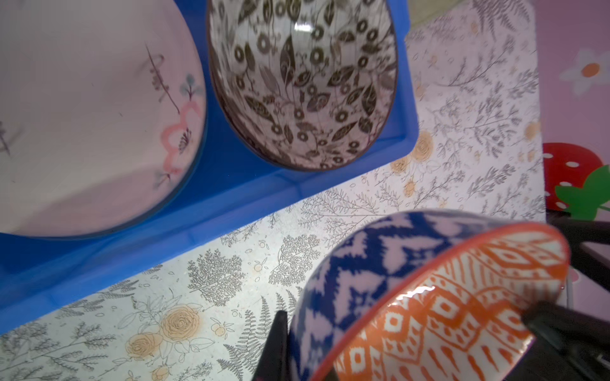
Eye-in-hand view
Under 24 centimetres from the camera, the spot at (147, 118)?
Yes
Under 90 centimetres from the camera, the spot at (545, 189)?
Yes
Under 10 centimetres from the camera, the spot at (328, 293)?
Yes
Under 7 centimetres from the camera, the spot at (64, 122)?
No
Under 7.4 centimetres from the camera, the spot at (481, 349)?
No
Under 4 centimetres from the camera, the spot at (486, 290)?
No
